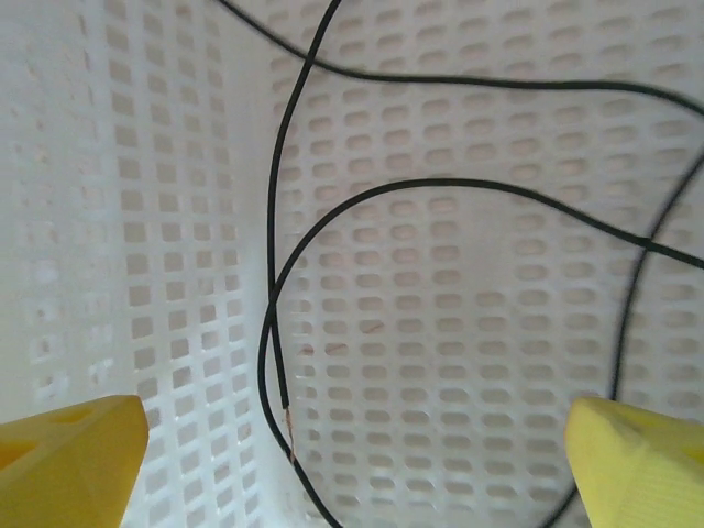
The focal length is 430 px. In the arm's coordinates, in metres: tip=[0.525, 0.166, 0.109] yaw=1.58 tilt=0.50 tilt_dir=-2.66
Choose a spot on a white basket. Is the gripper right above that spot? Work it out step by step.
White basket: at (438, 358)
Spot straight below the gripper: (405, 342)
Error right in the image ≈ 0.014 m
Error up in the image ≈ -0.006 m
Image right, in the arm's axes = (cos(yaw), sin(yaw)) = (cos(1.58), sin(1.58)) = (-0.009, 1.000)
Image up, in the arm's axes = (-sin(yaw), cos(yaw)) = (-1.000, -0.009)
Move = error right × image right + error up × image up = 0.014 × (-0.009, 1.000) + (-0.006) × (-1.000, -0.009) = (0.006, 0.014) m
New position = tip + move = (0.525, 0.166) + (0.006, 0.014) = (0.531, 0.180) m
Distance to move = √(0.006² + 0.014²) = 0.015 m
Lined up (within 0.02 m)? 0.015 < 0.02, so yes
